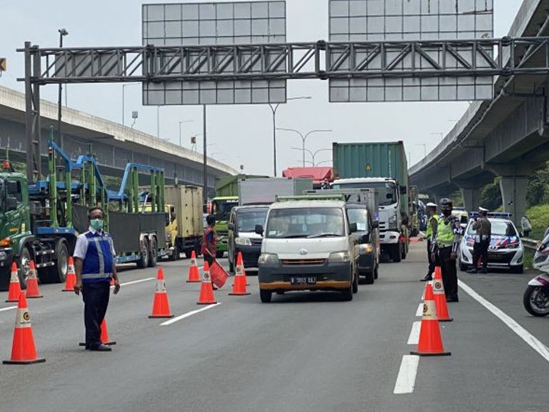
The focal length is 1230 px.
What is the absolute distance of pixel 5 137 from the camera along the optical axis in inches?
2082

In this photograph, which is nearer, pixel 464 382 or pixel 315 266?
pixel 464 382

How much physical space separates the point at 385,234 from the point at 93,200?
35.7ft

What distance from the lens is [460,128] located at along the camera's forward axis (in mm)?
69467

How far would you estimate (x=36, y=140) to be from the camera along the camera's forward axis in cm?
3877

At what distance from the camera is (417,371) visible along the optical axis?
1244 centimetres

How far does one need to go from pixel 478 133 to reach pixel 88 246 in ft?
180

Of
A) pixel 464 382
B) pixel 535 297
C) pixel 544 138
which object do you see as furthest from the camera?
pixel 544 138

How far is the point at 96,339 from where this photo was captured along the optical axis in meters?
14.8

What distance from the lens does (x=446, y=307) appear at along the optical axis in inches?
734

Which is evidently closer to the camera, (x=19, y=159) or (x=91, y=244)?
(x=91, y=244)

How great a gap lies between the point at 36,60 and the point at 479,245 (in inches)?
582

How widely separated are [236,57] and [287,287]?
17777 mm

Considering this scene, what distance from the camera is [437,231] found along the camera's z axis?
22.3 m

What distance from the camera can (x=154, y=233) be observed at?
43.9 metres

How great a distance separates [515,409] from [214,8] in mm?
33076

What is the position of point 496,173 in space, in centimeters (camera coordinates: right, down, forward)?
(1400, -208, 7766)

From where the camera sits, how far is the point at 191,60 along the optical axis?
3964 cm

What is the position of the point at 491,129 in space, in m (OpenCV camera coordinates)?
(11.32, -4.01, 64.20)

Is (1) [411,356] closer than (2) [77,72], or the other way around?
(1) [411,356]

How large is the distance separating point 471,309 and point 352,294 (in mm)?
3483

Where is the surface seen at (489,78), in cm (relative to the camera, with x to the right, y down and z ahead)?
(692, -411, 3961)

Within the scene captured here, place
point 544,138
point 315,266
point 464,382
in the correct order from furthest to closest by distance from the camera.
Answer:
1. point 544,138
2. point 315,266
3. point 464,382
